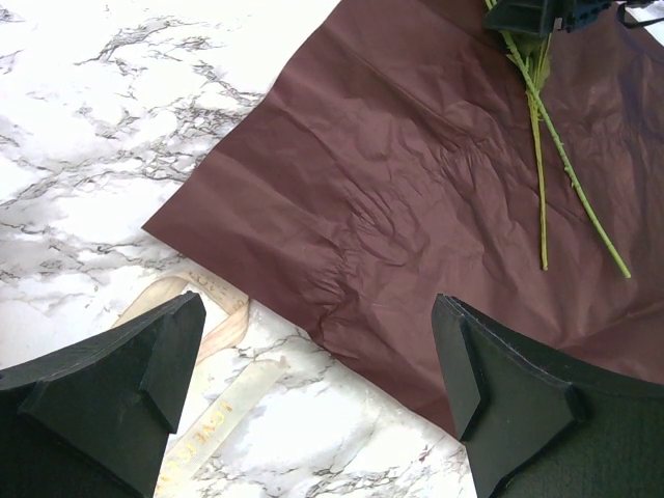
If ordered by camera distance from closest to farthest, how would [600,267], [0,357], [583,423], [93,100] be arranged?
[583,423], [0,357], [93,100], [600,267]

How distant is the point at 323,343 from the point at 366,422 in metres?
0.08

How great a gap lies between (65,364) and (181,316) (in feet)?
0.17

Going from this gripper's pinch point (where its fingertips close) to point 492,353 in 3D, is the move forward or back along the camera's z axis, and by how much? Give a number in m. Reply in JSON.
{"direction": "back", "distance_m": 0.050}

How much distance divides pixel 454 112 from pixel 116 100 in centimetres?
31.6

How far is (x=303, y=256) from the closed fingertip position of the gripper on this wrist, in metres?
0.20

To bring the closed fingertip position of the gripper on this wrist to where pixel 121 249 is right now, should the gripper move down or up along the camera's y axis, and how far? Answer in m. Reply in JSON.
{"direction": "up", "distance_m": 0.022}

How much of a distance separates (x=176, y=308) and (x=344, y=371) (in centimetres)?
23.7

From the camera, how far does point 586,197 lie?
438 millimetres

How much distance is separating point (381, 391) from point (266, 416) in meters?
0.10

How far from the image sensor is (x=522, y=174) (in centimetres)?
42.3

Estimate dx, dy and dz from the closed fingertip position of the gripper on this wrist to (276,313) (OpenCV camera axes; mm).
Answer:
(-42, 31, 188)

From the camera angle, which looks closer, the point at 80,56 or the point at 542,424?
the point at 542,424

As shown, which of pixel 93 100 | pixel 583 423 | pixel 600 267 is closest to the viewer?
pixel 583 423

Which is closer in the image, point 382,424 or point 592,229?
point 382,424

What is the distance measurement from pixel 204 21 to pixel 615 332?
0.50 metres

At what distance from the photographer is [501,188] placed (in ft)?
1.35

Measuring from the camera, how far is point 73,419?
77mm

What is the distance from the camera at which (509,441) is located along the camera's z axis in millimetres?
90

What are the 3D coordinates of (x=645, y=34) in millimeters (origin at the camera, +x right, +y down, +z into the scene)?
(393, -278, 511)

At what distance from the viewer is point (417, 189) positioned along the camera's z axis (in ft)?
1.26

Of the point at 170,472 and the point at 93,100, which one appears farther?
the point at 93,100

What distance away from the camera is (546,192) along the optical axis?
42.6cm

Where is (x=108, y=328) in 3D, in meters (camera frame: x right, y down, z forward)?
(-0.172, 0.056, 0.305)

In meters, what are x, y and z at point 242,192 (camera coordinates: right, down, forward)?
(-0.077, -0.051, 0.335)

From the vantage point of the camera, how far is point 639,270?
436 mm

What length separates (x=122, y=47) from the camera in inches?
13.71
